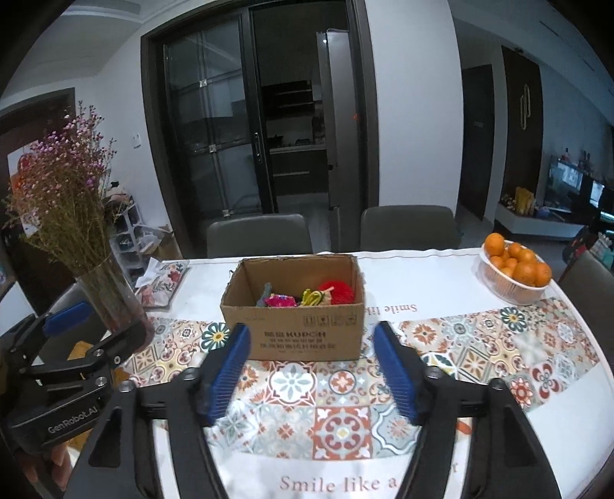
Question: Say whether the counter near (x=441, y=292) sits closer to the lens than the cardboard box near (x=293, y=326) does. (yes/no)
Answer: no

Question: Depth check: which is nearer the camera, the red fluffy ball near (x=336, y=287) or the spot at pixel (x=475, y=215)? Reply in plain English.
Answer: Looks like the red fluffy ball near (x=336, y=287).

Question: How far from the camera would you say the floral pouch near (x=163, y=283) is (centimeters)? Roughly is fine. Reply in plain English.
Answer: It's 60 centimetres away.

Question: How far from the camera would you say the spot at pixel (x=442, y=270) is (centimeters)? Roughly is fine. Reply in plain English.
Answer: Maybe 62 centimetres.

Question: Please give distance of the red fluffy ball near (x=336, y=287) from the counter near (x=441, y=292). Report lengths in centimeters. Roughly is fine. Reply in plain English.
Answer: That's roughly 30 centimetres.

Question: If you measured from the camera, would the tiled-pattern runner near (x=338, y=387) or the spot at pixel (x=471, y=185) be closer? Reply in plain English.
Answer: Looks like the tiled-pattern runner near (x=338, y=387).

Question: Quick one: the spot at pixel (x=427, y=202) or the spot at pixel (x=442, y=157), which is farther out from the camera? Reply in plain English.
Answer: The spot at pixel (x=427, y=202).

